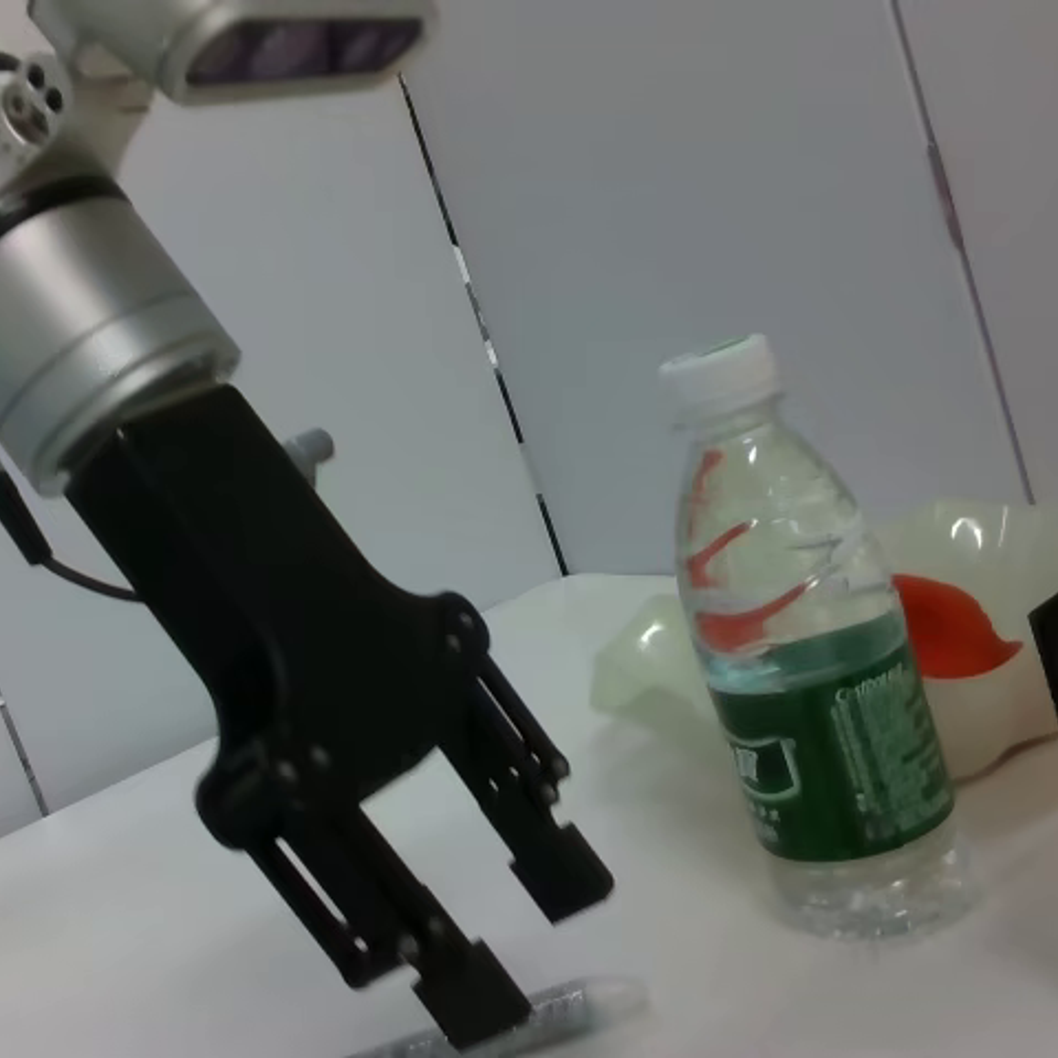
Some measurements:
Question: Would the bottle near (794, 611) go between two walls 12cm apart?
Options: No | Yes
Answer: Yes

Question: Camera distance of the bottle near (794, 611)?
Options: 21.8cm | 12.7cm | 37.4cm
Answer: 37.4cm

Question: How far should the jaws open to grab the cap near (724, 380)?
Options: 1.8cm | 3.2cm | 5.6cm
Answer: 1.8cm

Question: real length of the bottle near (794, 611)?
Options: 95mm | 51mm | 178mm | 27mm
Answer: 178mm

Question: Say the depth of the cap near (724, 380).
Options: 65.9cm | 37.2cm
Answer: 37.2cm

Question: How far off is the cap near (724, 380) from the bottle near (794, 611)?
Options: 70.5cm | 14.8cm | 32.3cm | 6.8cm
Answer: 6.8cm

